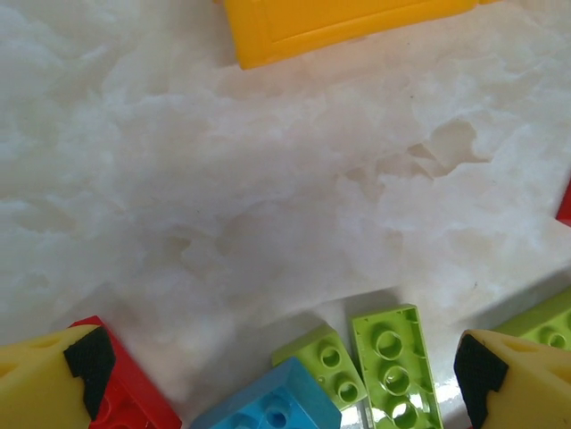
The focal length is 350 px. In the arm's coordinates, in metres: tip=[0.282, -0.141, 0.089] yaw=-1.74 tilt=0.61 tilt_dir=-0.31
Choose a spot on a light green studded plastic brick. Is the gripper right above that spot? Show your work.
Light green studded plastic brick: at (322, 352)
Spot straight below the gripper: (265, 311)
Gap right in the picture ≈ 0.023 m
Gap up in the picture ≈ -0.013 m
Picture right, in the arm's axes = (cos(yaw), sin(yaw)) = (cos(-1.74), sin(-1.74)) = (-0.168, -0.986)
Picture up, in the arm's axes = (-sin(yaw), cos(yaw)) = (0.986, -0.168)
Move = gap right · picture right + gap up · picture up = 0.023 · (-0.168, -0.986) + (-0.013) · (0.986, -0.168) = (-0.017, -0.020) m
Goal = tip + move = (0.282, -0.141) + (-0.017, -0.020) = (0.265, -0.161) m
Distance to move = √((-0.017)² + (-0.020)²) = 0.026 m
Lined up (within 0.02 m)? 0.026 ≥ 0.02, so no
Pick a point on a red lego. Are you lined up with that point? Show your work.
Red lego: at (134, 404)
Spot straight below the gripper: (265, 311)
Gap right in the picture ≈ -0.055 m
Gap up in the picture ≈ -0.035 m
Picture right, in the arm's axes = (cos(yaw), sin(yaw)) = (cos(-1.74), sin(-1.74)) = (-0.168, -0.986)
Picture up, in the arm's axes = (-sin(yaw), cos(yaw)) = (0.986, -0.168)
Move = gap right · picture right + gap up · picture up = -0.055 · (-0.168, -0.986) + (-0.035) · (0.986, -0.168) = (-0.025, 0.060) m
Goal = tip + move = (0.282, -0.141) + (-0.025, 0.060) = (0.257, -0.081) m
Distance to move = √((-0.025)² + 0.060²) = 0.065 m
Lined up (within 0.02 m)? 0.065 ≥ 0.02, so no
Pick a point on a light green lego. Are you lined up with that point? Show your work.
Light green lego: at (546, 323)
Spot straight below the gripper: (265, 311)
Gap right in the picture ≈ 0.129 m
Gap up in the picture ≈ -0.003 m
Picture right, in the arm's axes = (cos(yaw), sin(yaw)) = (cos(-1.74), sin(-1.74)) = (-0.168, -0.986)
Picture up, in the arm's axes = (-sin(yaw), cos(yaw)) = (0.986, -0.168)
Move = gap right · picture right + gap up · picture up = 0.129 · (-0.168, -0.986) + (-0.003) · (0.986, -0.168) = (-0.025, -0.127) m
Goal = tip + move = (0.282, -0.141) + (-0.025, -0.127) = (0.257, -0.268) m
Distance to move = √((-0.025)² + (-0.127)²) = 0.129 m
Lined up (within 0.02 m)? 0.129 ≥ 0.02, so no
